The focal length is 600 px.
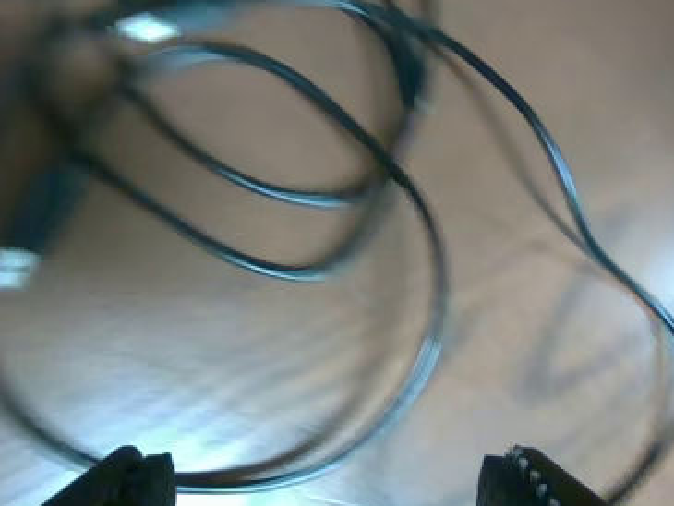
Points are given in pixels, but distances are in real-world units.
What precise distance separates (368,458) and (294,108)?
0.142 metres

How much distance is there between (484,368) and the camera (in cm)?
26.5

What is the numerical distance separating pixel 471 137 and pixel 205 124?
12.1cm

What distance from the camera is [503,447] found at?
0.265m

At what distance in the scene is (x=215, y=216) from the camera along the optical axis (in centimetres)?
22.1

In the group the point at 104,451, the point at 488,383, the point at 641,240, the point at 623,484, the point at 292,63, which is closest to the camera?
the point at 104,451

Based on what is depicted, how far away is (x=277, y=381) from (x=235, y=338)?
23 millimetres

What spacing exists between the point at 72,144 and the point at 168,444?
10.8cm

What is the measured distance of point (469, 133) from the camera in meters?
0.274

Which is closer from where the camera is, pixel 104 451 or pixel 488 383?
pixel 104 451

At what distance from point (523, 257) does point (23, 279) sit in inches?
8.18

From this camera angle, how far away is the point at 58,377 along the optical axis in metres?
0.194

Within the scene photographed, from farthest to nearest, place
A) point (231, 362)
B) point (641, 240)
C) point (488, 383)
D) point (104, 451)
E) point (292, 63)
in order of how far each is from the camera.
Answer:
point (641, 240), point (488, 383), point (292, 63), point (231, 362), point (104, 451)

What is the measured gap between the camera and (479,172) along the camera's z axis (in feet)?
0.898

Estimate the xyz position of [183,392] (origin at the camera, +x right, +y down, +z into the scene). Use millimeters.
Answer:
(-54, 49, 210)

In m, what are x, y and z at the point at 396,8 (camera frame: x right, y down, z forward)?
(0.026, -0.106, 0.264)

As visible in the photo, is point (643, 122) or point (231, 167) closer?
point (231, 167)

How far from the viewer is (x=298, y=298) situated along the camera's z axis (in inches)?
9.11

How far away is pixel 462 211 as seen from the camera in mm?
268

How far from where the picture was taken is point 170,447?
0.206 metres

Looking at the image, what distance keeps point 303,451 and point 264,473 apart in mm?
17

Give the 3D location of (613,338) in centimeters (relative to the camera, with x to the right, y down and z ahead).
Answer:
(13.8, 4.3, 29.9)
